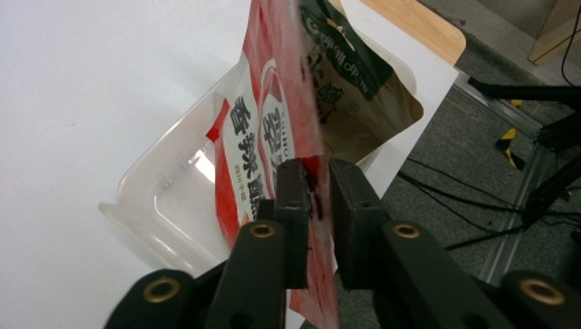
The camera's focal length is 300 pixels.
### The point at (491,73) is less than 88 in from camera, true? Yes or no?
Yes.

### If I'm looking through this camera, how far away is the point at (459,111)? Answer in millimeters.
1141 mm.

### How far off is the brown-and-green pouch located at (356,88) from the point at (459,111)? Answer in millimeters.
1136 mm.

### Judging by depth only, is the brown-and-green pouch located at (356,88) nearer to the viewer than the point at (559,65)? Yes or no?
Yes.

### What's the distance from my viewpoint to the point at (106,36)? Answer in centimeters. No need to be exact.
32 cm.

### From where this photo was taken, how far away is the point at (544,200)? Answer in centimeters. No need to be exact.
100 cm.

